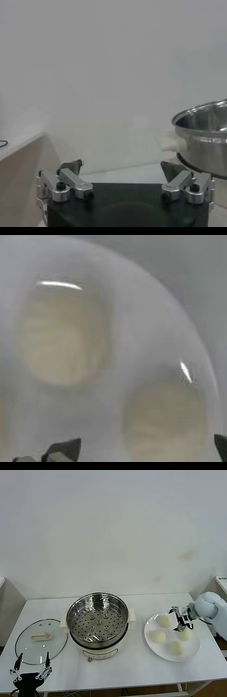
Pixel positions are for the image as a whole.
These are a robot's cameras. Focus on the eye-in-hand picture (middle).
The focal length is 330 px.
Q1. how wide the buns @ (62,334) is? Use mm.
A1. That'd be about 81 millimetres.

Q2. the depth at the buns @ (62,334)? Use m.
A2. Depth: 0.293 metres.

